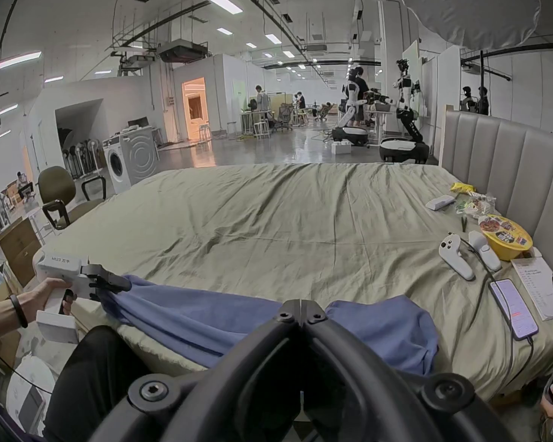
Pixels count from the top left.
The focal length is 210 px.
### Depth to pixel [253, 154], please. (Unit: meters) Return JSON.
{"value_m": 4.090}

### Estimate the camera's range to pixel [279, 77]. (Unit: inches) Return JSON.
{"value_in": 247.6}

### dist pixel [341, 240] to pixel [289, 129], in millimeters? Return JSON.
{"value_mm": 6443}

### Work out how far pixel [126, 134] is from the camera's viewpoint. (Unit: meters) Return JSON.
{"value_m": 2.166}

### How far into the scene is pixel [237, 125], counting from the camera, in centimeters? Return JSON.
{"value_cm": 686.4}

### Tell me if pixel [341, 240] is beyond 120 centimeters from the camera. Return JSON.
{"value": false}

